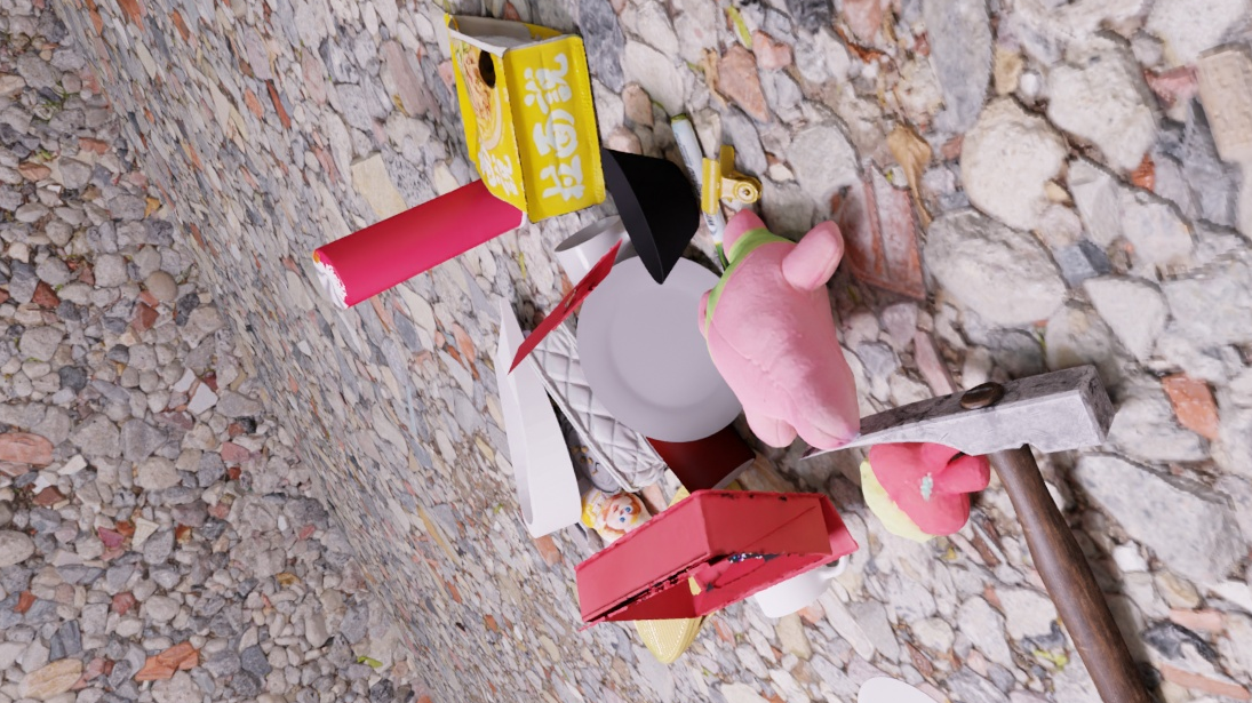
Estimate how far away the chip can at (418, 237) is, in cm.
111.0
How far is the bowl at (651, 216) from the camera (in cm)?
88.5
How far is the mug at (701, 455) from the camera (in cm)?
102.8
